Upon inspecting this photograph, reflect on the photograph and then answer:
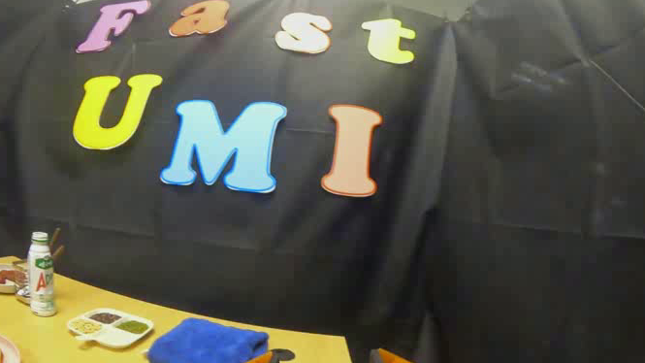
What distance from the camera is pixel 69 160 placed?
2.700 feet

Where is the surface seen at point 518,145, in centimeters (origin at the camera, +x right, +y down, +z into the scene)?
(45.8, -11.7, 64.8)

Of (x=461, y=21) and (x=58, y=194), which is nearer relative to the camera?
(x=58, y=194)

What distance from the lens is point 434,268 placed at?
34.53 inches

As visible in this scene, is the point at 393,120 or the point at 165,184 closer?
the point at 165,184

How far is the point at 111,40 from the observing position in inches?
36.67

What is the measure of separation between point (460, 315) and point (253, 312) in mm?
567

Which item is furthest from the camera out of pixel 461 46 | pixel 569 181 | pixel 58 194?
pixel 461 46

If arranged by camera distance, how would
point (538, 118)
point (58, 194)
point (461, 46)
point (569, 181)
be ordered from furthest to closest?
point (461, 46) → point (58, 194) → point (538, 118) → point (569, 181)

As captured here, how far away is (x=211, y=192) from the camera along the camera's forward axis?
2.811 ft

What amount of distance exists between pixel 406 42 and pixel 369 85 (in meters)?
0.282

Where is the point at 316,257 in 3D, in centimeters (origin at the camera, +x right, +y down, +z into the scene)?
(-1.6, 24.0, 85.4)

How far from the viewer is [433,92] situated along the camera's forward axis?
0.984m

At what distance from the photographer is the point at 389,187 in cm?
91.7

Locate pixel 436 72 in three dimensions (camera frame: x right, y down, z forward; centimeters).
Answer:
(39.0, -45.0, 100.4)

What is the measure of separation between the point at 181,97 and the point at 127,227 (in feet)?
1.587

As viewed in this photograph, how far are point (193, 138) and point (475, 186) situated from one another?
2.647 feet

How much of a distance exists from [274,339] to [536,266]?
591 mm

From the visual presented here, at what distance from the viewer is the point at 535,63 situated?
0.602m

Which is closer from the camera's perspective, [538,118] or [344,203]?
[538,118]

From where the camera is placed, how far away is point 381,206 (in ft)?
2.964

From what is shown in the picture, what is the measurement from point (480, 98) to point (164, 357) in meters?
1.031

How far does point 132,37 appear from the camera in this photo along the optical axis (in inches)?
37.15
